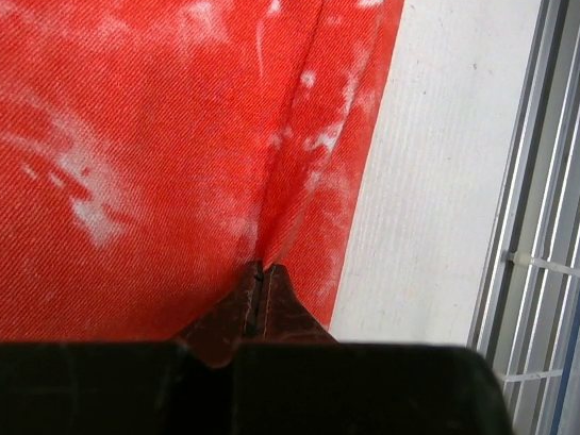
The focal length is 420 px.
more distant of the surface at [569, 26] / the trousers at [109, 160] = surface at [569, 26]
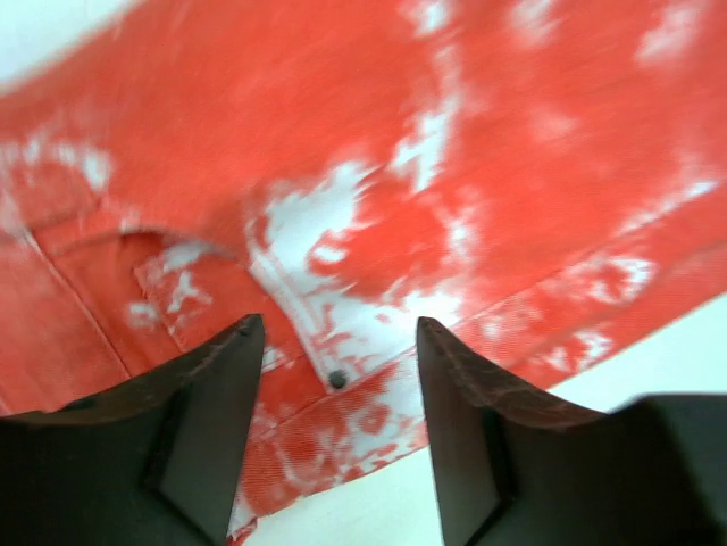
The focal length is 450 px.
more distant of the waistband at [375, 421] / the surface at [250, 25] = waistband at [375, 421]
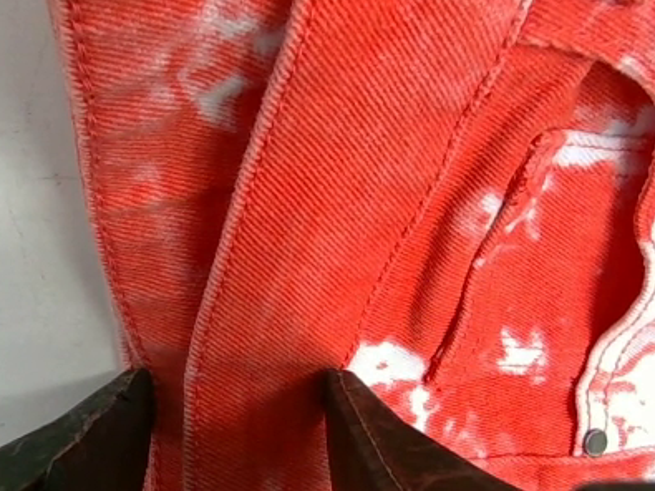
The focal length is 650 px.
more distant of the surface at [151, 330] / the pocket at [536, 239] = pocket at [536, 239]
